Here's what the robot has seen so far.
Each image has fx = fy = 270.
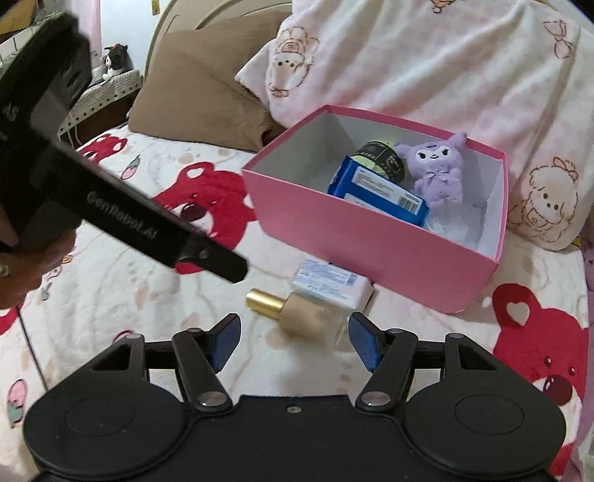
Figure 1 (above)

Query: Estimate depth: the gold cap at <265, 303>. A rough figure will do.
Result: 11 inches
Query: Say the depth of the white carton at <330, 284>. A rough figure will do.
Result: 11 inches
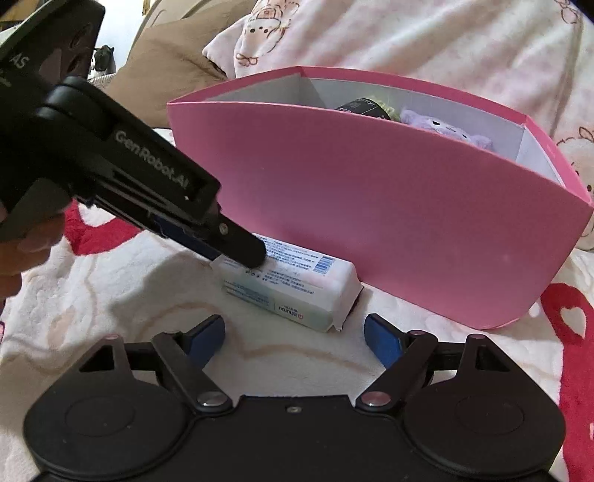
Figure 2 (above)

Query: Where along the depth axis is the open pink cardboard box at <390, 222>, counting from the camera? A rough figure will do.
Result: 5 inches
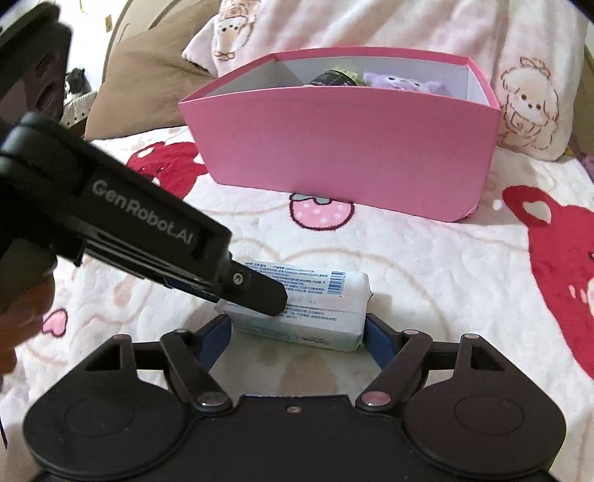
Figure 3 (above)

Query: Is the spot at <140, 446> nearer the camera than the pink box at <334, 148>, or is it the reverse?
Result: the spot at <140, 446>
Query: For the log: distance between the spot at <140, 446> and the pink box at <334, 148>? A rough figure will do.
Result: 9 inches
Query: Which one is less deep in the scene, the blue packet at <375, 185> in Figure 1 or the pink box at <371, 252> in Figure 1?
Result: the pink box
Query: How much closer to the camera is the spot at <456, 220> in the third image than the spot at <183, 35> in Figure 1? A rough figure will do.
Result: 15 inches
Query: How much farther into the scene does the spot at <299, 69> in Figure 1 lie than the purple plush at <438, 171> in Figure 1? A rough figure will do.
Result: 4 inches
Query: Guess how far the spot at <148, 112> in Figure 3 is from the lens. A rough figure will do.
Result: 19 inches
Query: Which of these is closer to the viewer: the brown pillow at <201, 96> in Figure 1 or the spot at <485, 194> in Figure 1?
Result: the spot at <485, 194> in Figure 1
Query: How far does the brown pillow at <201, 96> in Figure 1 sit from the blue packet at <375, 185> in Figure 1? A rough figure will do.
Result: 18 inches
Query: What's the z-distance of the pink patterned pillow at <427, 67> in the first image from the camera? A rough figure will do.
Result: 11 inches
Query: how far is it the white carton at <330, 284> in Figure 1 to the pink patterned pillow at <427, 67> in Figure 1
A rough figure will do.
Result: 13 inches
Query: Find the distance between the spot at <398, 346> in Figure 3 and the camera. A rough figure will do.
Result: 4 inches
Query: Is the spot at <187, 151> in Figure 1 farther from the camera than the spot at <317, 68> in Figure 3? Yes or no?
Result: yes
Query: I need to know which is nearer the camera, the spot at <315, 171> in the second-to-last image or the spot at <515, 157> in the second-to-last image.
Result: the spot at <315, 171> in the second-to-last image
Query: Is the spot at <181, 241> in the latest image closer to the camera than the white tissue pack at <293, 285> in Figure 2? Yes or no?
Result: yes
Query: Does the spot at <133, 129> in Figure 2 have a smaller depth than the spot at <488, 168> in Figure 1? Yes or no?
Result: yes
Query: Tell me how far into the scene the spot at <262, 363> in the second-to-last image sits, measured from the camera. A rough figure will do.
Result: 5 inches
